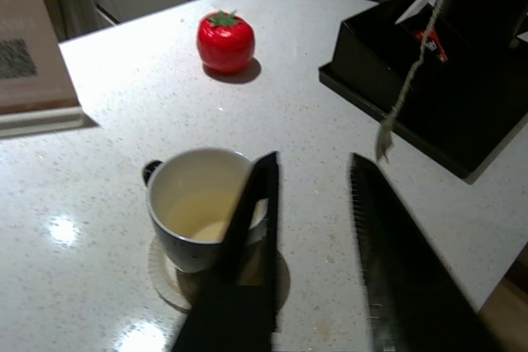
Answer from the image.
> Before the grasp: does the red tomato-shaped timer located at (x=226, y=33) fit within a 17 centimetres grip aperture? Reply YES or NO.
YES.
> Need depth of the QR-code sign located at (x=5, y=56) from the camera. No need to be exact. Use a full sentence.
The camera is separated from the QR-code sign located at (x=5, y=56) by 38 centimetres.
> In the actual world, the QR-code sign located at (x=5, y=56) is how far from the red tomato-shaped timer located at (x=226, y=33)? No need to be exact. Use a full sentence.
A string stretched from the QR-code sign located at (x=5, y=56) to the red tomato-shaped timer located at (x=226, y=33) would measure 24 centimetres.
